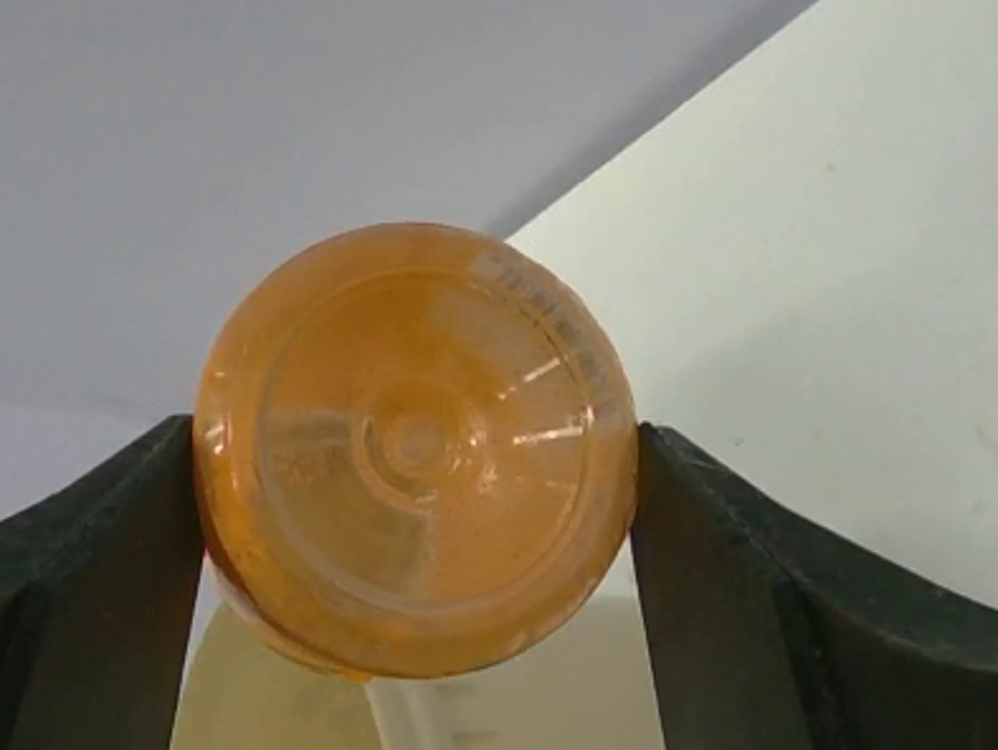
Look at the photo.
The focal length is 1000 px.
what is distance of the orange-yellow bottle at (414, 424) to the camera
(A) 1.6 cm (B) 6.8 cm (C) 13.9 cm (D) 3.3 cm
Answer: C
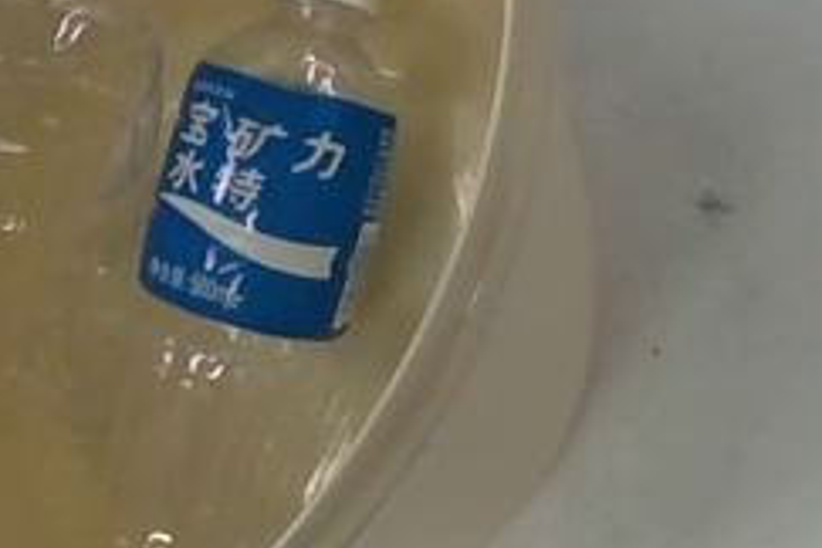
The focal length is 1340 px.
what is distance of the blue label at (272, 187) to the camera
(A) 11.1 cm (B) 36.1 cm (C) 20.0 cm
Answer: B
